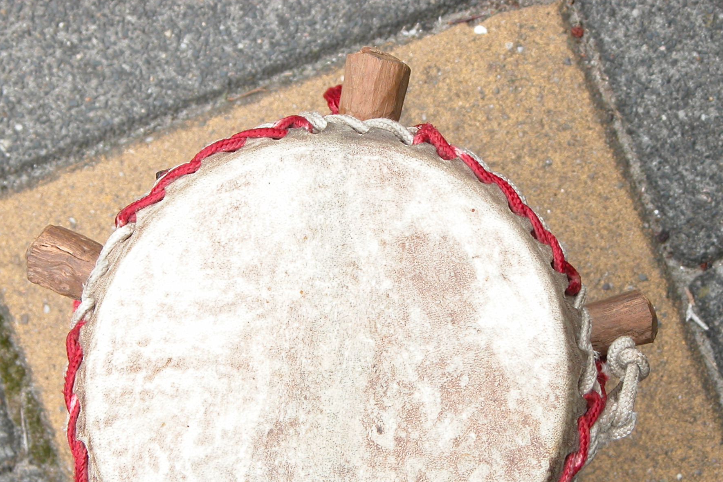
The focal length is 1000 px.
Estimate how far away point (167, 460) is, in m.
0.351
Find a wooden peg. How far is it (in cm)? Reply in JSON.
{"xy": [61, 260], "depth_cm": 38.7}
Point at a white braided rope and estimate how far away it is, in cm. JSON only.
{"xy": [604, 426], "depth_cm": 36.6}
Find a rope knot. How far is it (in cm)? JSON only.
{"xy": [623, 392], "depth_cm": 36.3}
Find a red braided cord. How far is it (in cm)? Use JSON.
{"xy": [567, 467], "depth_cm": 35.2}
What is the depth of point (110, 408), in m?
0.355
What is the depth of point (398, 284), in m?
0.352
